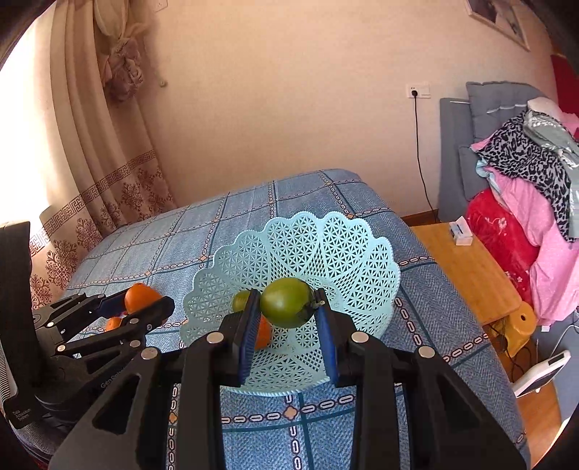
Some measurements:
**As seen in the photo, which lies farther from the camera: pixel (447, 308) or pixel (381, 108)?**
Pixel (381, 108) is farther.

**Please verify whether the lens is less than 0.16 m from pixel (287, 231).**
Nope

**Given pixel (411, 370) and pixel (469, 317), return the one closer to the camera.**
Closer: pixel (411, 370)

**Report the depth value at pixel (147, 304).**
Estimated at 0.155 m.

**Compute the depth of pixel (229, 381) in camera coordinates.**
It's about 0.065 m away.

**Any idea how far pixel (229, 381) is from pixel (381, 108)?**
About 1.331 m.

